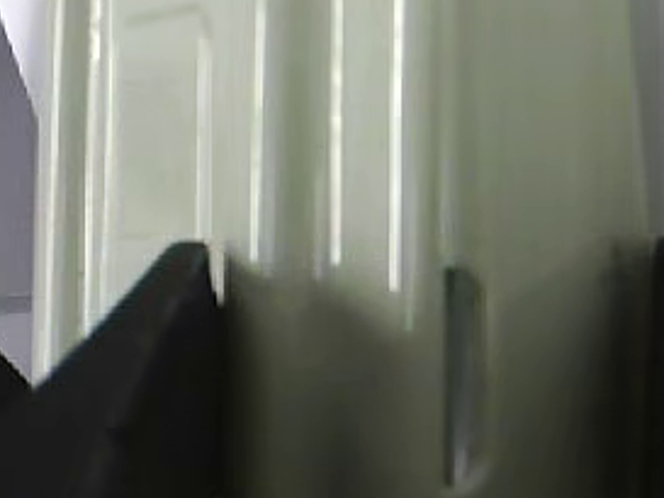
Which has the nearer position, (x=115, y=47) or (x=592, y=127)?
(x=592, y=127)

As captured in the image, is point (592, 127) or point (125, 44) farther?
point (125, 44)

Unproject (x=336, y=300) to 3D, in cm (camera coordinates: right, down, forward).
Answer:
(0.0, 0.4, 10.1)

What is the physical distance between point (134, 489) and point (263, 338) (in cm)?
1.9

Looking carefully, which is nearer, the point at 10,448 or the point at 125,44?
the point at 10,448

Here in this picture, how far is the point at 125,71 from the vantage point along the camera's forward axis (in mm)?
154

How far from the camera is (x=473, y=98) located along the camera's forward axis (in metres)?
0.10

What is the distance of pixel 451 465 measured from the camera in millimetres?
97

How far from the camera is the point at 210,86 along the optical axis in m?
0.12

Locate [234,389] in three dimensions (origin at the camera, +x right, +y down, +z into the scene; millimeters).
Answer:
(-9, 13, 115)

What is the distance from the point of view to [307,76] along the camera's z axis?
10.4 cm

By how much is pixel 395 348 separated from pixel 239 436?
0.02 meters

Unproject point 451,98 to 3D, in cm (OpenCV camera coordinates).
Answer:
(0.9, -1.2, 9.4)

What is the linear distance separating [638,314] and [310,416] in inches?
1.24

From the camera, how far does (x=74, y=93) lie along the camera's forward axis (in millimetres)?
168

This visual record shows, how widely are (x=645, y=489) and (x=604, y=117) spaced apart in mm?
37

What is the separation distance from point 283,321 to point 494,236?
2.0cm

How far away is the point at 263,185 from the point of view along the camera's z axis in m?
0.11

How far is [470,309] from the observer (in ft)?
0.32

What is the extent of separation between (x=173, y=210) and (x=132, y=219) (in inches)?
0.54

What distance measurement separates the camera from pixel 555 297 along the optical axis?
0.332 feet
